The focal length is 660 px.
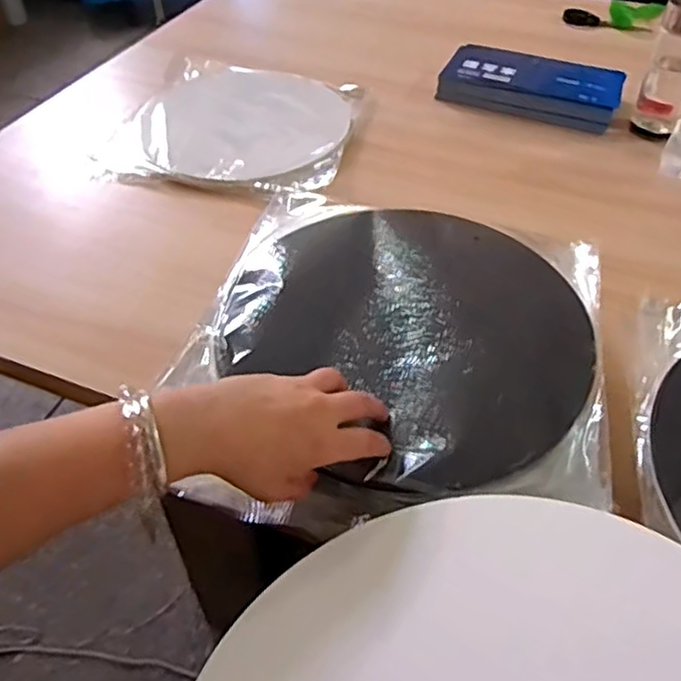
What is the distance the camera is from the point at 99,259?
0.774 m

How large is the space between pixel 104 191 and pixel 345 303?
437mm

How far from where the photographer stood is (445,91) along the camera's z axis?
946mm

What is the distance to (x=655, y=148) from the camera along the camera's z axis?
878 mm

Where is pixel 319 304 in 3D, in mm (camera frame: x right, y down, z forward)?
(-17, -32, 549)

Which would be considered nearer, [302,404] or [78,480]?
[78,480]

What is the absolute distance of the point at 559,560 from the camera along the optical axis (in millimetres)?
393

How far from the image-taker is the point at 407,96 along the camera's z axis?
97.3cm

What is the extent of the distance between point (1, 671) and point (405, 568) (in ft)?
3.512

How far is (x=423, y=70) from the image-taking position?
40.98 inches

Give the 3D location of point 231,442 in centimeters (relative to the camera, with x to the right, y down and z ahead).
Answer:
(-6.2, 5.6, 38.9)

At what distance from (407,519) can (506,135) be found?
64.4 cm

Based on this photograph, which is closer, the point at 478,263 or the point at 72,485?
the point at 72,485

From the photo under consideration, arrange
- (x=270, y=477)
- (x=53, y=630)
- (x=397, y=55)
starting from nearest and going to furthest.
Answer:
(x=270, y=477) → (x=397, y=55) → (x=53, y=630)

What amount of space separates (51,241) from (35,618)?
78.9 centimetres

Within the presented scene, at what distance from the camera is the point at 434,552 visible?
40.6 cm

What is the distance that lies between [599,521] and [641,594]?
47 mm

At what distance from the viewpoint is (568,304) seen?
0.567 m

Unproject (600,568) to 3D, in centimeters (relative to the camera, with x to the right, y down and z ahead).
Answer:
(14.7, 12.6, 38.5)

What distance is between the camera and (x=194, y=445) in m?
0.376

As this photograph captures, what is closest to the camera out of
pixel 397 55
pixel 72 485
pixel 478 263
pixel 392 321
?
pixel 72 485

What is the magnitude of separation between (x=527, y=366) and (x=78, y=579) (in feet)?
3.439
